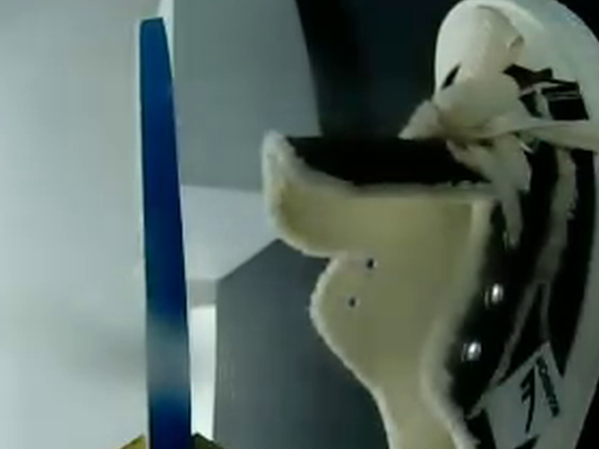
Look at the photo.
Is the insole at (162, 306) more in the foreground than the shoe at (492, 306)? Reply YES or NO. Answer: YES
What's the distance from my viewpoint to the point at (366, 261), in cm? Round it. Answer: 19
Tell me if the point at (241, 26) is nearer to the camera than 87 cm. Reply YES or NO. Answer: YES
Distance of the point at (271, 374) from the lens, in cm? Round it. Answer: 50
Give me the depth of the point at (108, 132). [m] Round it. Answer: 1.59
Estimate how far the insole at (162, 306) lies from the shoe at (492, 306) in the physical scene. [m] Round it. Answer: 0.10
